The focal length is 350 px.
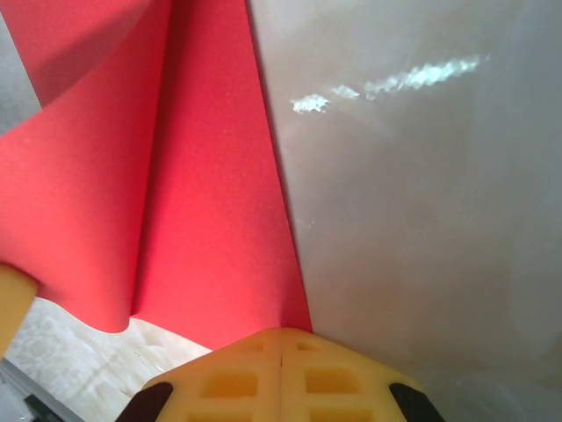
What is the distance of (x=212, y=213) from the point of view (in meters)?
0.086

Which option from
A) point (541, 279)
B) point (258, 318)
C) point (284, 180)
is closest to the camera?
point (541, 279)

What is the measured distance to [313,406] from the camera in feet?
0.186

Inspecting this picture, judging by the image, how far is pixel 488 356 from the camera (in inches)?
2.45

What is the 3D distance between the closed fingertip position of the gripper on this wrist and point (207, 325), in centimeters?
2.9

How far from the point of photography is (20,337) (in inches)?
12.77

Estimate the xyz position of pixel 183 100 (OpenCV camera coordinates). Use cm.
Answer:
(-2.2, -2.5, 7.6)

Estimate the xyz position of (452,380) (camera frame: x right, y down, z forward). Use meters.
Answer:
(0.034, 0.033, 0.068)

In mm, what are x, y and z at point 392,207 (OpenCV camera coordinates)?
(20, -1, 62)

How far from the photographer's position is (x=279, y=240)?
0.078 meters

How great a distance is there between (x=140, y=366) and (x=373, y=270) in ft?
0.480

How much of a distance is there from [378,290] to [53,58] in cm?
11.3

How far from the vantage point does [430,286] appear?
0.063 m

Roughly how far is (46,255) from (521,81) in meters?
0.107

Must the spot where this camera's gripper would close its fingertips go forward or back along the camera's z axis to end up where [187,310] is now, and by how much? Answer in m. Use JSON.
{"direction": "forward", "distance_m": 0.019}

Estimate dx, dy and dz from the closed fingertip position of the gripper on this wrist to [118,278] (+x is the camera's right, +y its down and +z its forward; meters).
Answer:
(-0.050, -0.016, 0.011)

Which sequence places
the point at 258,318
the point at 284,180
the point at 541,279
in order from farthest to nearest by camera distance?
1. the point at 258,318
2. the point at 284,180
3. the point at 541,279

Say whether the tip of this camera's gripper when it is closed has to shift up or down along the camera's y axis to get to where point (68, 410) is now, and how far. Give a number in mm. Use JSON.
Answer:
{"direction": "down", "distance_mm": 160}

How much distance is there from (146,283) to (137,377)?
8.9 cm

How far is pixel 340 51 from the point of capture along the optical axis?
0.186ft

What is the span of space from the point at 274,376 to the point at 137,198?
0.184 ft

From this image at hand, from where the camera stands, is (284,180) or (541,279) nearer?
(541,279)

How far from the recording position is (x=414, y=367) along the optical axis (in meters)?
0.072

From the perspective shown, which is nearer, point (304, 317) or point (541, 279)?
point (541, 279)

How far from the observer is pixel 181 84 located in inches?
2.92

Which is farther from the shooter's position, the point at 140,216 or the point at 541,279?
the point at 140,216
